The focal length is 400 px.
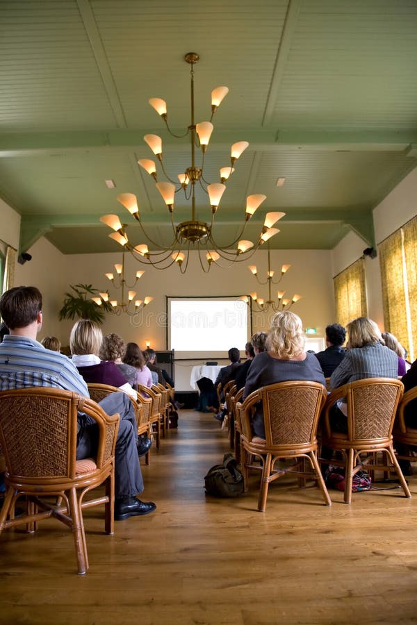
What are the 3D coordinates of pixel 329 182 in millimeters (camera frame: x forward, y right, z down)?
(7207, 2162, -2310)

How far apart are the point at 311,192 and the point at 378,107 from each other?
2.53 meters

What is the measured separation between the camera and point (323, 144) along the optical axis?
18.0 feet

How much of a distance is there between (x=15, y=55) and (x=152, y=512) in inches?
174

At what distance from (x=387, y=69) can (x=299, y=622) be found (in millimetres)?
5051

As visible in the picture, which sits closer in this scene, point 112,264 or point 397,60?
point 397,60

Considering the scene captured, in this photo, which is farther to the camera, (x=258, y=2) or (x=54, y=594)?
(x=258, y=2)

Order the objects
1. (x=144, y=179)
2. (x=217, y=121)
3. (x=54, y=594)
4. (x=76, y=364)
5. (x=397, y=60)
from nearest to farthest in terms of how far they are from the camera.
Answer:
(x=54, y=594) < (x=76, y=364) < (x=397, y=60) < (x=217, y=121) < (x=144, y=179)

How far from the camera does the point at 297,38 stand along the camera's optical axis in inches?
155

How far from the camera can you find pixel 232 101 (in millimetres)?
4895

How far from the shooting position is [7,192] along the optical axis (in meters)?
7.32

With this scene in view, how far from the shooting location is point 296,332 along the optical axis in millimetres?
2453

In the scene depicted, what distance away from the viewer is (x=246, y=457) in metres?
3.20

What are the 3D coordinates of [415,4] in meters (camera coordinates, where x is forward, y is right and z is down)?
(3.62, 1.86, -2.76)

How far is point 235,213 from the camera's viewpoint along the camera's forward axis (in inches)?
331

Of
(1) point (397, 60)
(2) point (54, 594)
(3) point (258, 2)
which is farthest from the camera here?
(1) point (397, 60)

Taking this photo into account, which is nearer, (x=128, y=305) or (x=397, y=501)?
(x=397, y=501)

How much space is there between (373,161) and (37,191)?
229 inches

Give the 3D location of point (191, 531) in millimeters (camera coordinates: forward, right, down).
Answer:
(2029, -85, 1100)

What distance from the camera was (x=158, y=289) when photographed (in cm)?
1111

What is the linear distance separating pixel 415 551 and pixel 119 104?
514 centimetres

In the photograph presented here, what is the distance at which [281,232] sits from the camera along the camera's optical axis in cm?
994

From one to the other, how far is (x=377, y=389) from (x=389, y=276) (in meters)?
5.50
